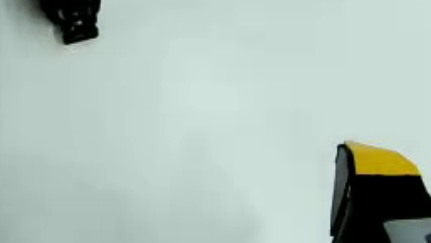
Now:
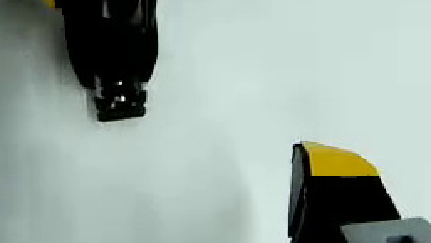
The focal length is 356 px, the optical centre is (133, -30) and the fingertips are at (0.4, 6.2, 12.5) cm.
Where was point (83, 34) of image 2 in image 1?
out of view
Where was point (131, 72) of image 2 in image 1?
[84, 2]
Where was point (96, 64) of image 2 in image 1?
out of view
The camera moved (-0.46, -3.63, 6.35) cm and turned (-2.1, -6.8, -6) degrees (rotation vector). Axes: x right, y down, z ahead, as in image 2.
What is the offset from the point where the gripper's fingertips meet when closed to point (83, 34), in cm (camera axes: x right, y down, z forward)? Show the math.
Match in image 1: out of view, so can't triangulate
Estimated depth ≈ 16.0 cm
Right of the camera = (x - centre x) * depth / focal length = (83 - 133) * 16.0 / 356 = -2.2 cm
Down from the camera = (y - centre y) * depth / focal length = (34 - (-30)) * 16.0 / 356 = 2.9 cm
Offset = (right, down, depth) - fingertips = (-2.2, 2.9, 16.0) - (0.4, 6.2, 12.5) = (-2.6, -3.3, 3.5) cm
Would closing now pinch that exact spot? no
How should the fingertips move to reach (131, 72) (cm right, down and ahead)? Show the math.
Match in image 1: (84, 2)
Lens distortion: small
With the camera's turn undone = (84, 2) rotated by (2.1, 6.8, 6) degrees = (124, -14)
Parallax in y = -14 - 72 = -86 px
Pixels from centre = -14 - (-30) = 16 px
Depth = (focal length * move down - pixels from centre * move ahead) / parallax = (356 * (-3.63) - 16 * 6.35) / (-86) = (-1292.28 - 101.6) / (-86) = -1393.88 / (-86) = 16.2 cm
Right of the camera ≈ -0.1 cm
Down from the camera ≈ 4.8 cm
Offset = (right, down, depth) - fingertips = (-0.1, 4.8, 16.2) - (0.4, 6.2, 12.5) = (-0.5, -1.4, 3.7) cm
Would closing now pinch that exact spot? no
